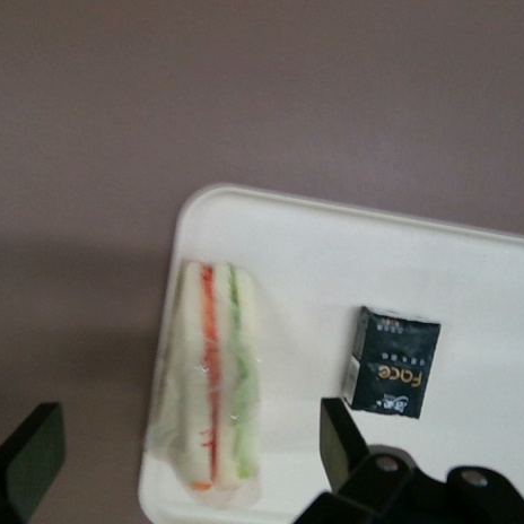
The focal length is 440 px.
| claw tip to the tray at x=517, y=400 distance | 296 millimetres. |
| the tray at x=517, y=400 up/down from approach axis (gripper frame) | 90 millimetres down. |
